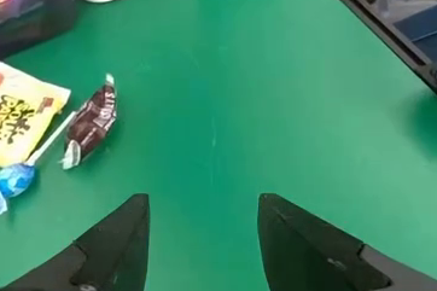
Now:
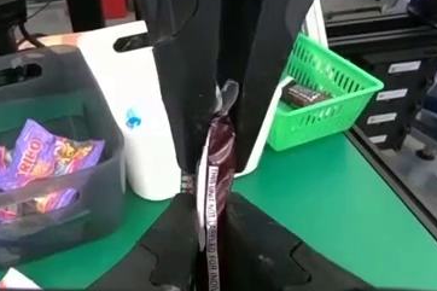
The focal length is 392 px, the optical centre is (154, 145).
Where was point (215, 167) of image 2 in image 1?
moved
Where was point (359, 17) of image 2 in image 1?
out of view
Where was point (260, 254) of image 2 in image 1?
on the gripper
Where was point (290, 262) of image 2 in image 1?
on the gripper
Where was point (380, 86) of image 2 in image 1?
out of view
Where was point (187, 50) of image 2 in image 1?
moved
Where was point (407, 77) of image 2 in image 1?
out of view
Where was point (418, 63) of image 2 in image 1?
out of view
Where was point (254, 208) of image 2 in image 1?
on the gripper
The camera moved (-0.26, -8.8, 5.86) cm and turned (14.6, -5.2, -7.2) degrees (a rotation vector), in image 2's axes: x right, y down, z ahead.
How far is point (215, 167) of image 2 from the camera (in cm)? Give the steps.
Match in image 1: it moved, so can't triangulate
Estimated depth ≈ 9.9 cm
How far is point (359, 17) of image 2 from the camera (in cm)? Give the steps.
Match in image 1: out of view, so can't triangulate
Estimated depth ≈ 55.2 cm
